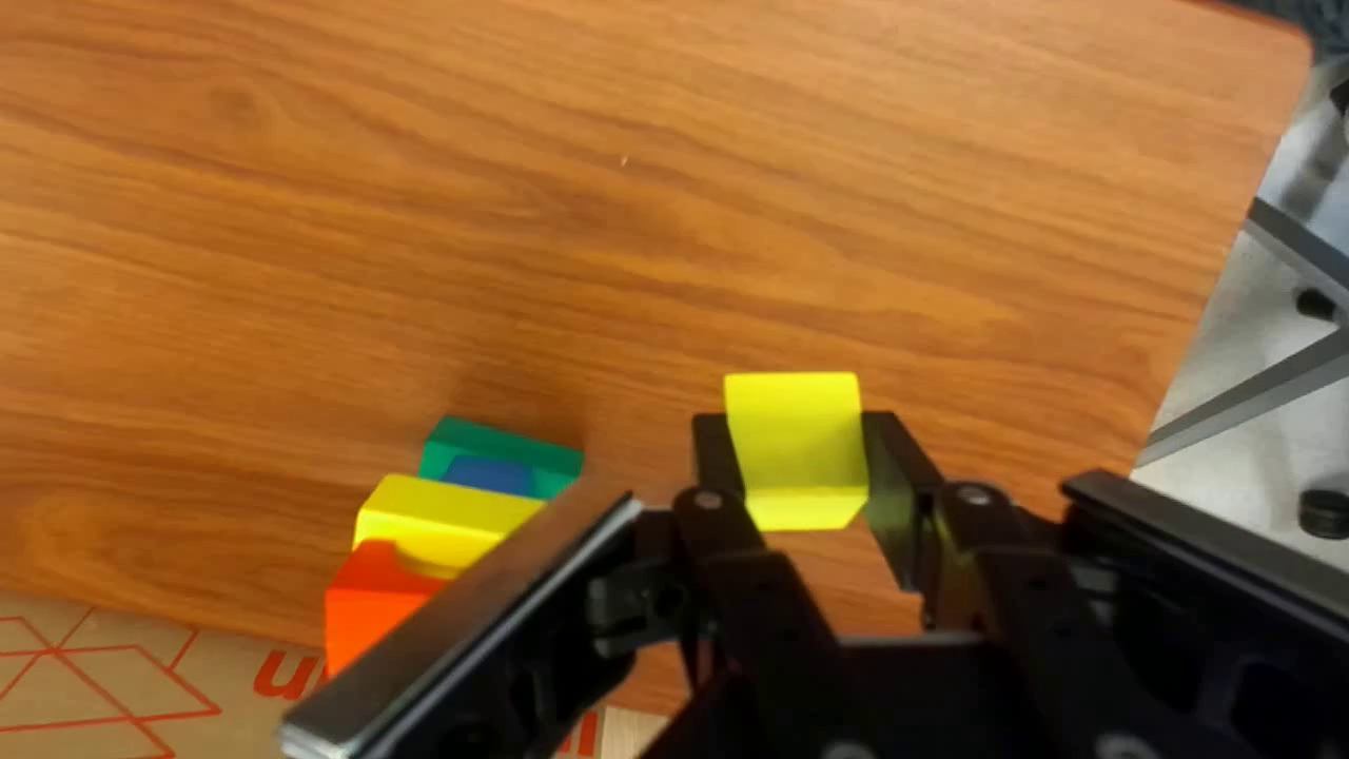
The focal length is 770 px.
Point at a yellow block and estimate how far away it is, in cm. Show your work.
Location: (794, 412)
Edges: (790, 373), (806, 530)
Size in the image = √((806 - 790)² + (530 - 373)²) = 158 px
Actual size ≈ 3.5 cm
Depth = focal length · actual size / size in the image = 770 · 3.5 / 158 = 17.1 cm
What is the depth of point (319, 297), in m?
0.32
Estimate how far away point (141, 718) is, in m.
0.30
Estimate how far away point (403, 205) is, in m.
0.31
